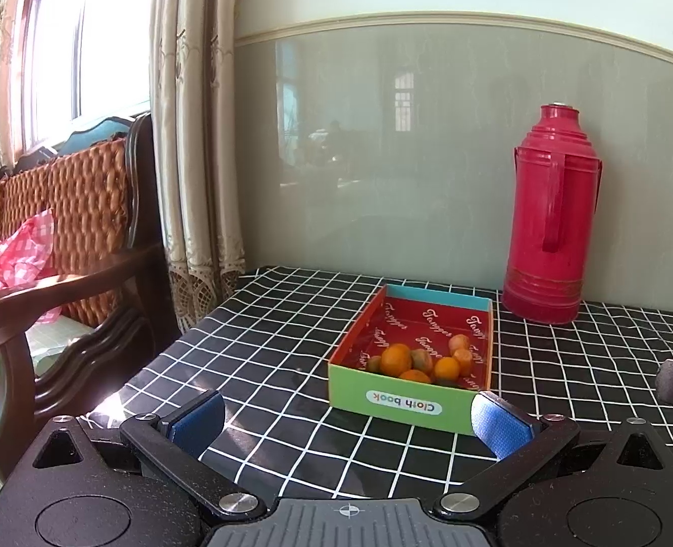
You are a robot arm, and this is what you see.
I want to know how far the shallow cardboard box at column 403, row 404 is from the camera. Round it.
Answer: It's about 14 inches away.
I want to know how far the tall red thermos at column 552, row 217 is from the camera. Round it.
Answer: It's about 19 inches away.
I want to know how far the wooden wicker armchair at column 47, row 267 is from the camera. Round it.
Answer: It's about 35 inches away.
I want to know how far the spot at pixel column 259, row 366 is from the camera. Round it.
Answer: It's about 18 inches away.
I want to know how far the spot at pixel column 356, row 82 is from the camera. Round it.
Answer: It's about 27 inches away.
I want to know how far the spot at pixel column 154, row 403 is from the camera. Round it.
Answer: It's about 15 inches away.
